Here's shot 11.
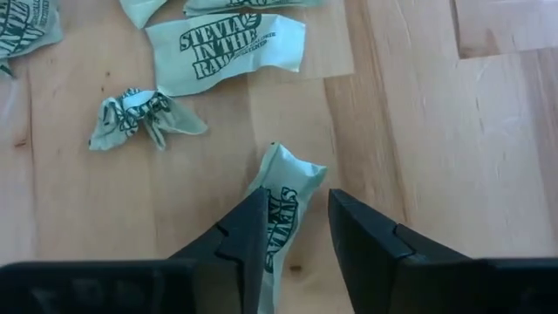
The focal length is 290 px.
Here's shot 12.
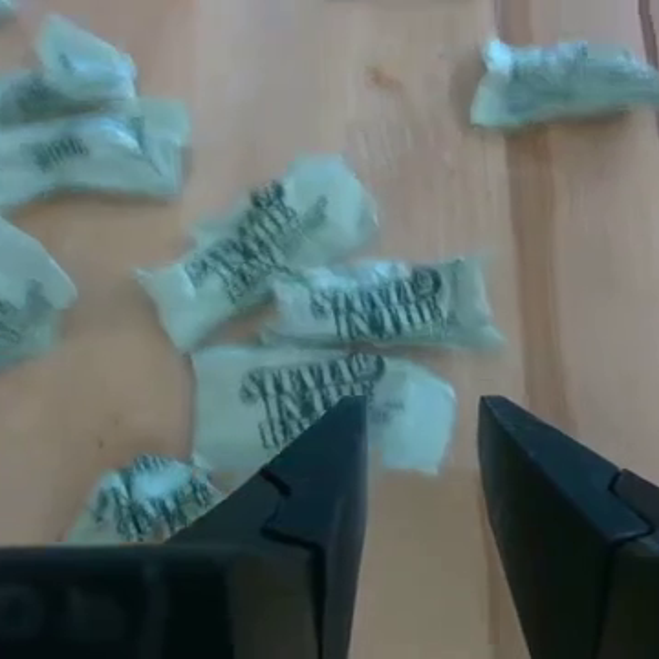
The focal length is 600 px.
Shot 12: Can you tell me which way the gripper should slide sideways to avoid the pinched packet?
left
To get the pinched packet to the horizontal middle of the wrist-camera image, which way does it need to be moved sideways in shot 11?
right
